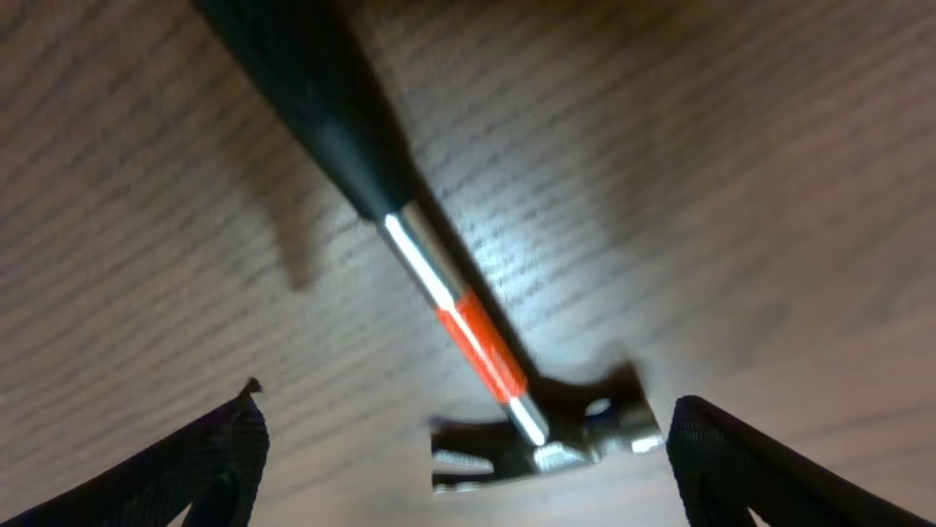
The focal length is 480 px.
Looking through the wrist camera, do I go up or down to face the orange label head-on?
A) up
B) down
Answer:
A
How far must the jaws travel forward to reach the level of the orange label?
Answer:
2.0cm
